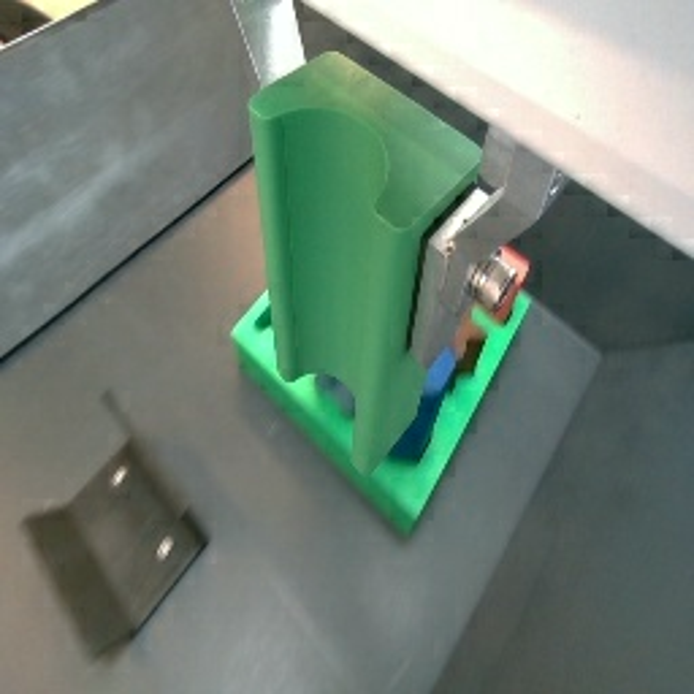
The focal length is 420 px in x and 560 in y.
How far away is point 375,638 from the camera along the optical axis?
365 mm

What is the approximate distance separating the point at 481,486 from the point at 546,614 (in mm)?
109

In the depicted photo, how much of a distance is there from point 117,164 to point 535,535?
1.860ft

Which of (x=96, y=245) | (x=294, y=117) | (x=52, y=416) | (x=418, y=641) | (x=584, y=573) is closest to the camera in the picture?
(x=294, y=117)

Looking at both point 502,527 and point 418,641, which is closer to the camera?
point 418,641

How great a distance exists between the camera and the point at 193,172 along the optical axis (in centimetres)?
57.6

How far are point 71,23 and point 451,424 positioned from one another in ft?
1.84

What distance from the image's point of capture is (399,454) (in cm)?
36.6

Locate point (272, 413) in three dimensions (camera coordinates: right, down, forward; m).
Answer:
(-0.071, 0.053, 0.453)

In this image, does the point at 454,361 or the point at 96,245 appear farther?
the point at 96,245

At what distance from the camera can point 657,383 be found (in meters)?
0.41

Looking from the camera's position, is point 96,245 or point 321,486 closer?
point 321,486

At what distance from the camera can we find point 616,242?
437 mm

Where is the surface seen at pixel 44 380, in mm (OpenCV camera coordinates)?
(-326, 28, 465)

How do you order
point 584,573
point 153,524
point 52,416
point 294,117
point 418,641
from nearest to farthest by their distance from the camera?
1. point 294,117
2. point 584,573
3. point 418,641
4. point 153,524
5. point 52,416

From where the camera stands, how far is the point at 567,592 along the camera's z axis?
13.02 inches

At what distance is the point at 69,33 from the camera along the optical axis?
50.2cm

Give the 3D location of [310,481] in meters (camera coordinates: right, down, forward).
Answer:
(-0.029, 0.101, 0.423)

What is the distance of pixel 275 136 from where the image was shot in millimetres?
126

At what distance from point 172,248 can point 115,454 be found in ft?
0.71

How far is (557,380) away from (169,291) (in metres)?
0.46

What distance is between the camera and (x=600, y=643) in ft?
0.96

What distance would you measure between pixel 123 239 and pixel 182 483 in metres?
0.26
